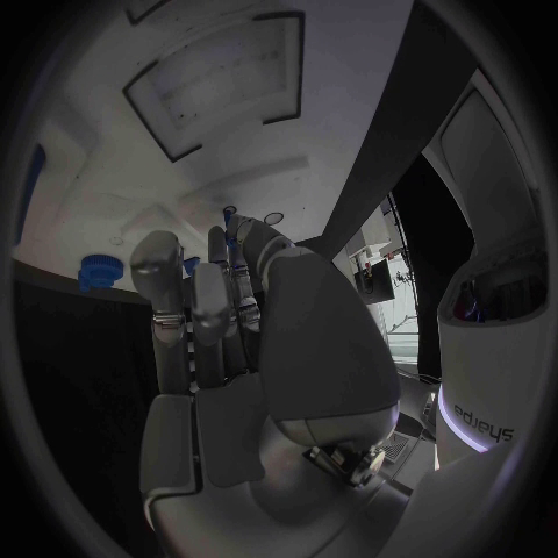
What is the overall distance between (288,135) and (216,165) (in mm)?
51

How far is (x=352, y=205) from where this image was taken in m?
0.20

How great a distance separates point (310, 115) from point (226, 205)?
89mm

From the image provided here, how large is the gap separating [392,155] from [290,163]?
0.359 feet

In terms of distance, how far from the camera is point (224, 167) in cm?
9.6

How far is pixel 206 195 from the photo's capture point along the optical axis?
112 mm

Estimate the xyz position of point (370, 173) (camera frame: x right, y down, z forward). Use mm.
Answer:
(105, -92, 139)

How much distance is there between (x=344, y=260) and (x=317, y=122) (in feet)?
5.66

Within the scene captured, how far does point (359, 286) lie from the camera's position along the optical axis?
5.721 feet

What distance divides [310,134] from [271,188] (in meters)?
0.05

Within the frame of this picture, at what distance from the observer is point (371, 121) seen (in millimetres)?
80

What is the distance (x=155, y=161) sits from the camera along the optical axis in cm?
7.0

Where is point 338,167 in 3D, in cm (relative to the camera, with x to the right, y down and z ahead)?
(5.9, -8.1, 12.3)

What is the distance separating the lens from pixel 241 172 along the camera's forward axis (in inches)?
4.02

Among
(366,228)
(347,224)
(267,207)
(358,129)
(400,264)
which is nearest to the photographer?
(358,129)

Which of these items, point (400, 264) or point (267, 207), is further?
point (400, 264)

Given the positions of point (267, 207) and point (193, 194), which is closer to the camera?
point (193, 194)

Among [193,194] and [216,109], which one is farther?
[193,194]

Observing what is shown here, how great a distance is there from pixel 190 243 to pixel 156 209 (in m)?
0.06

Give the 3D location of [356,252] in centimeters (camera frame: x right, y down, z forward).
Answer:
(89.9, -22.5, 158.6)

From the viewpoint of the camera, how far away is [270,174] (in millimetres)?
110

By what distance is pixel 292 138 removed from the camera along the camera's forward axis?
8.7cm

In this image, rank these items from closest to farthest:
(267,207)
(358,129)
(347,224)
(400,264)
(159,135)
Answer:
(159,135)
(358,129)
(267,207)
(347,224)
(400,264)
